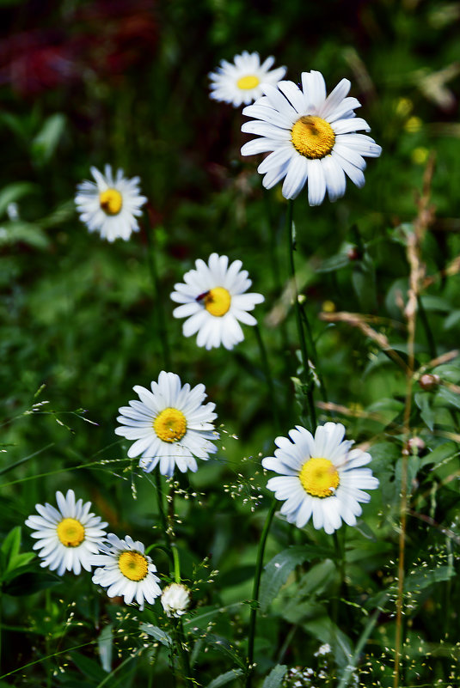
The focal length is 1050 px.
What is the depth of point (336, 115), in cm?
37.0
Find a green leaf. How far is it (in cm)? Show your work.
Location: (285, 568)
Endpoints: (259, 595), (314, 546)
Apparent size = √((314 − 259)² + (595 − 546)²) = 74 px
Real size ≈ 2.7 cm
Depth = focal length × real size / apparent size = 1050 × 2.7 / 74 = 38.3 cm
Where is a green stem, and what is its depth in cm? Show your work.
Location: (298, 319)
Endpoints: (288, 202), (314, 430)
Apparent size = √((314 − 288)² + (430 − 202)²) = 229 px
Real size ≈ 8.5 cm
Depth = focal length × real size / apparent size = 1050 × 8.5 / 229 = 39.0 cm
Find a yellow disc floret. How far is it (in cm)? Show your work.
Location: (313, 136)
Endpoints: (297, 121), (328, 153)
Apparent size = √((328 − 297)² + (153 − 121)²) = 45 px
Real size ≈ 1.6 cm
Depth = focal length × real size / apparent size = 1050 × 1.6 / 45 = 37.3 cm
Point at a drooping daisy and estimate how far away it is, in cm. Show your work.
Location: (309, 138)
Endpoints: (261, 97), (363, 185)
Apparent size = √((363 − 261)² + (185 − 97)²) = 135 px
Real size ≈ 4.7 cm
Depth = focal length × real size / apparent size = 1050 × 4.7 / 135 = 36.6 cm
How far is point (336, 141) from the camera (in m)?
0.369
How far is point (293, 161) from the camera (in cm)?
36.5
